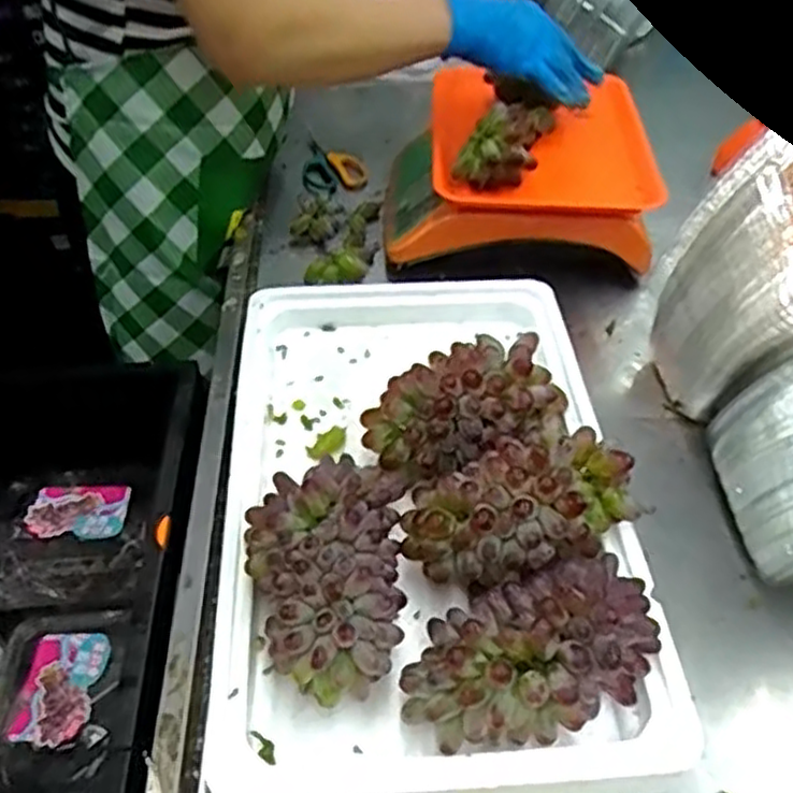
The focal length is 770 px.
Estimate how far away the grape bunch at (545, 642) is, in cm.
48.6
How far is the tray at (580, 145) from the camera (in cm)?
85.0
